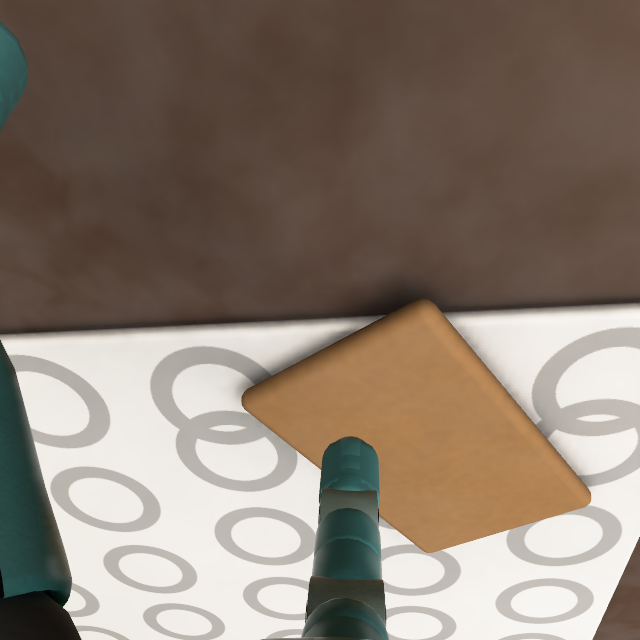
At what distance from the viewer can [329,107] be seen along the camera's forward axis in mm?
188

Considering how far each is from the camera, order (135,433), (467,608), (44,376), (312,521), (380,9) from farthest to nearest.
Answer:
(467,608) > (312,521) > (135,433) > (44,376) > (380,9)

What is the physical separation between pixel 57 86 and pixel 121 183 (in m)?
0.037

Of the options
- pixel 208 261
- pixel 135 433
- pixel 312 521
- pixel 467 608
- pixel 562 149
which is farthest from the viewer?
pixel 467 608

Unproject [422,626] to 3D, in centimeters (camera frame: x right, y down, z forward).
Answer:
(7.5, 22.3, 42.6)

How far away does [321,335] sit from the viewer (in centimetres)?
24.3

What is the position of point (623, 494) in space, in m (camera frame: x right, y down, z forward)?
(0.158, 0.091, 0.303)

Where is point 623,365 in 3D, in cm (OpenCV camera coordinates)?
(12.6, 1.9, 24.3)

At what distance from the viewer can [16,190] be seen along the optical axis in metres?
0.215

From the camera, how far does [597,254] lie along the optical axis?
21.8cm

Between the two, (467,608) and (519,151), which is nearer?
(519,151)

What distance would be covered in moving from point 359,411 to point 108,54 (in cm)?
16.5

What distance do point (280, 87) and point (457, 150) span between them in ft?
0.202

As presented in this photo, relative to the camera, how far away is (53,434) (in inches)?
11.79

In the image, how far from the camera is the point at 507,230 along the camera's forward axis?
0.701 ft

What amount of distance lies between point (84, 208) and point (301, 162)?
0.085 metres

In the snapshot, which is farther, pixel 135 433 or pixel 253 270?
pixel 135 433

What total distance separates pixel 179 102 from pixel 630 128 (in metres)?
0.145

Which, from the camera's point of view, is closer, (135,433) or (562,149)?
(562,149)

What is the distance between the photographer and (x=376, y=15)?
0.170 meters

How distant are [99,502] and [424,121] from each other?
0.917 ft

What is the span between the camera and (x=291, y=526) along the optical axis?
345mm

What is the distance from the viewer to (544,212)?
0.208 meters
